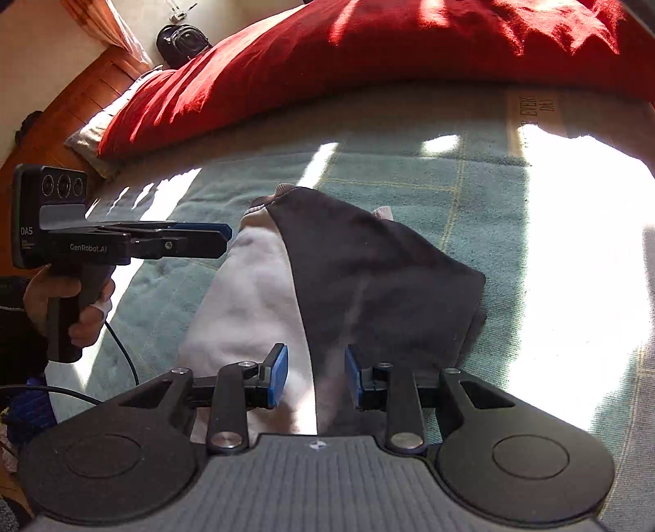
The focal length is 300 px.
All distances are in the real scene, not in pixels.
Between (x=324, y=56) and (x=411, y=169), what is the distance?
253 millimetres

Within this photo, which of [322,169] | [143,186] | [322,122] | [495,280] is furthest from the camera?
[143,186]

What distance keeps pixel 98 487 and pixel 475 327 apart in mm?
230

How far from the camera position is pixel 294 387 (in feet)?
0.670

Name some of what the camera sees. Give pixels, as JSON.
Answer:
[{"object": "cable", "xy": [127, 356]}]

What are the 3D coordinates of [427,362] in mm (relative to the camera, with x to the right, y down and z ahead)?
(72, 52, 186)

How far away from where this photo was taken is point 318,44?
37.1cm

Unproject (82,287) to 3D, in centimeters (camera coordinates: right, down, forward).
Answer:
(-18.6, 0.4, 19.1)

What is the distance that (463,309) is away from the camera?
0.194 meters

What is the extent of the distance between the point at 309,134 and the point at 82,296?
37.3cm

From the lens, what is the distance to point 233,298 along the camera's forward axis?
26.2 centimetres

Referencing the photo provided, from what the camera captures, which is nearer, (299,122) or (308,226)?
(308,226)

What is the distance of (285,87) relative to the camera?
0.454m

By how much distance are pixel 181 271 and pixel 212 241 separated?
0.249 m

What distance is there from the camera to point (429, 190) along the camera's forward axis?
28.0cm

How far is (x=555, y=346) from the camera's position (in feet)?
0.544

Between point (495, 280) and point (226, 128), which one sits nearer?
point (495, 280)

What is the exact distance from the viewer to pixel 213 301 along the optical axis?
276mm
